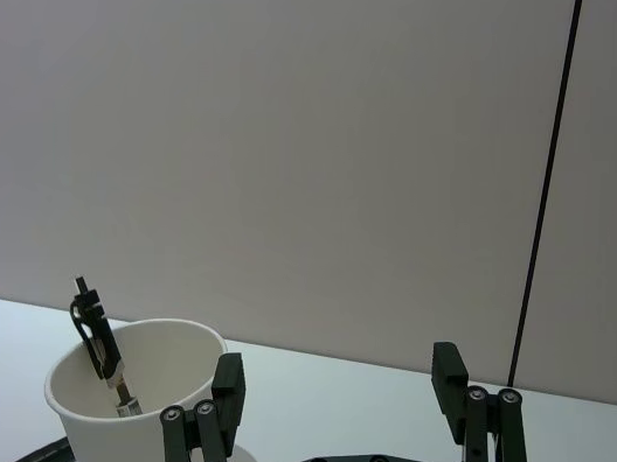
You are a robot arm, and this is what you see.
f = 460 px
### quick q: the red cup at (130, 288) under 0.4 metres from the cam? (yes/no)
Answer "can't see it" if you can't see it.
can't see it

